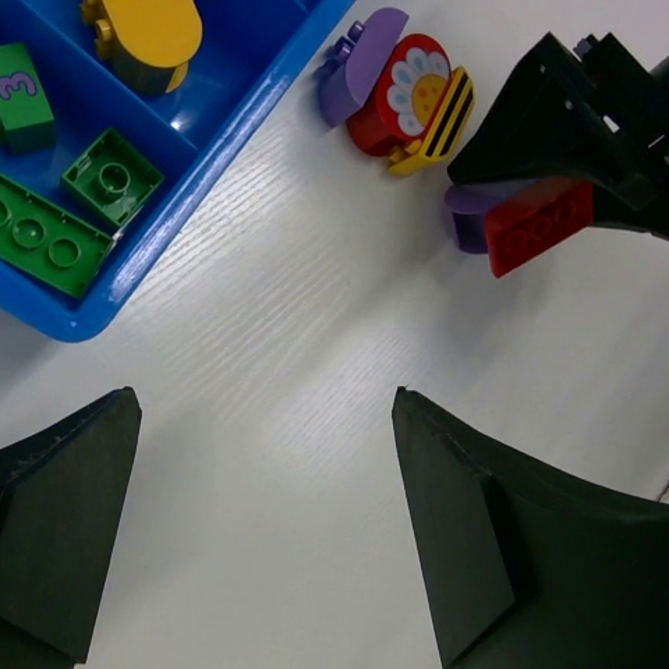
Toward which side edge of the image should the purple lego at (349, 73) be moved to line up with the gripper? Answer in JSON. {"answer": "left"}
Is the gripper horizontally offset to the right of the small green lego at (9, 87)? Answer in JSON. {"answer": true}
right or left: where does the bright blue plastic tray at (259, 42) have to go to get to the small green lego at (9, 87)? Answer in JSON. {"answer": "left"}
